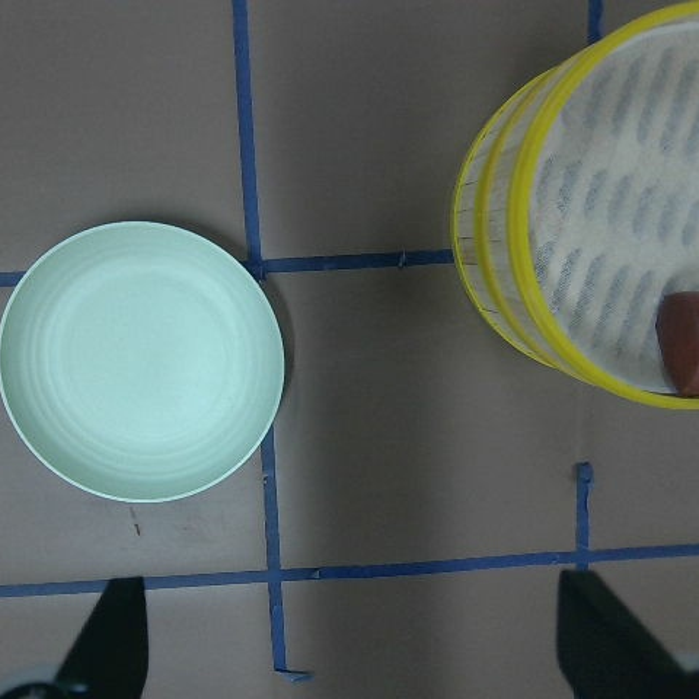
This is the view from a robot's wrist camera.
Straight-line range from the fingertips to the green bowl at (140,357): 361 mm.
